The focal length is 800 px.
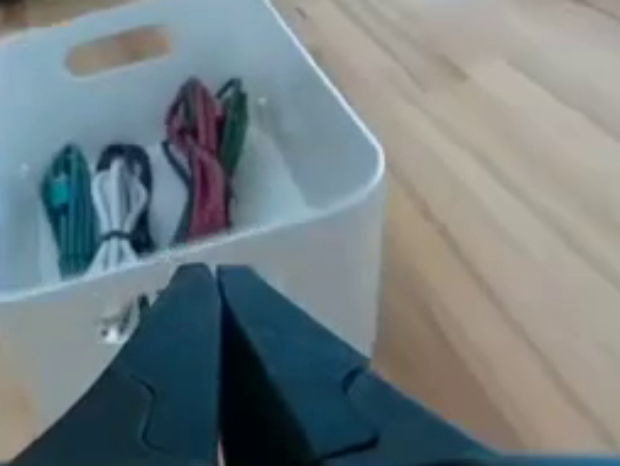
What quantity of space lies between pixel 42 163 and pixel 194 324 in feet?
1.055

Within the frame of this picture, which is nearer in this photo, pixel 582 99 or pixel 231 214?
pixel 231 214

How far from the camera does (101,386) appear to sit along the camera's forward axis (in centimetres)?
6.9

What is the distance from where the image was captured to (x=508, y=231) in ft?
1.107

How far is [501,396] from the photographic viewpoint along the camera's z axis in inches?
10.93

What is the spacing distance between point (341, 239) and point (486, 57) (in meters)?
0.245

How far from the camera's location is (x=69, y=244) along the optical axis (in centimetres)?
33.3

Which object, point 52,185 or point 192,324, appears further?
point 52,185

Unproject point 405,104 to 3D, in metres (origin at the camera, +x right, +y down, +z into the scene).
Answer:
(0.047, -0.067, 0.419)

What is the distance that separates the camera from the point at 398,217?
350mm

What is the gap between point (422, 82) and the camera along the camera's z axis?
433mm

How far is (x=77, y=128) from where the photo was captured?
0.381 metres

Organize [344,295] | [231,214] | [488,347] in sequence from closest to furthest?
[344,295] → [488,347] → [231,214]

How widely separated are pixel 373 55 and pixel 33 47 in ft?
0.657

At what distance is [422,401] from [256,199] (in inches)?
5.08

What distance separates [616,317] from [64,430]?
266mm

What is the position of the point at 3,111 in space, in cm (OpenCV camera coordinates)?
(-14.6, -5.7, 35.5)

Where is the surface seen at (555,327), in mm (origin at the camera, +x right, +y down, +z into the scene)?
(81, 31, 297)

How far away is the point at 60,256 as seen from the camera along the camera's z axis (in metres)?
0.336

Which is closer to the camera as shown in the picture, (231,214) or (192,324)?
(192,324)

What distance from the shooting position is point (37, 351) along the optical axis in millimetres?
229

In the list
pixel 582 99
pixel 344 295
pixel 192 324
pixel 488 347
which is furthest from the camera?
pixel 582 99

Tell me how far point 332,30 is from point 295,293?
288 millimetres
